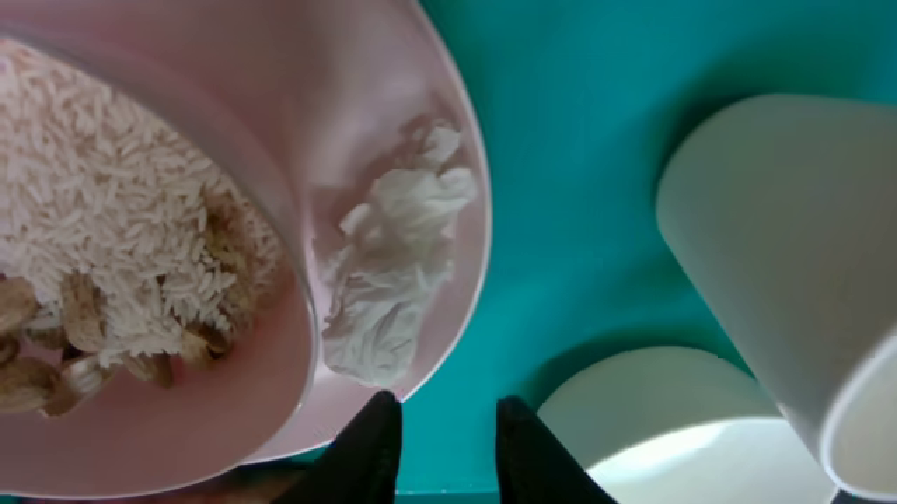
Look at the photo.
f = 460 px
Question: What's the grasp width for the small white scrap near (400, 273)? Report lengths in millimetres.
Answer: 32 millimetres, roughly.

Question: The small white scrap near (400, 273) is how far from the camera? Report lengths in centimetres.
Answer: Around 12.2 centimetres.

